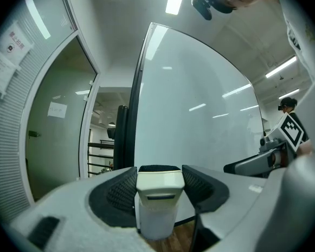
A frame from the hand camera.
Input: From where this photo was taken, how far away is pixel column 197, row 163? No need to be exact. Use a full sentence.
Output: Seen from the camera, pixel column 197, row 163 lies at a depth of 19 centimeters.
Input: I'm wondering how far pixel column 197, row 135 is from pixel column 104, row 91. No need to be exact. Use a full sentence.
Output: The direct distance between pixel column 104, row 91 and pixel column 197, row 135 works out to 198 centimeters.
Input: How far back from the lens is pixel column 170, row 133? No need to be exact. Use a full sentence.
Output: The estimated depth of pixel column 170, row 133 from the camera is 19 centimeters.
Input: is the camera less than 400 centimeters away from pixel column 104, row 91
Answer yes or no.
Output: yes
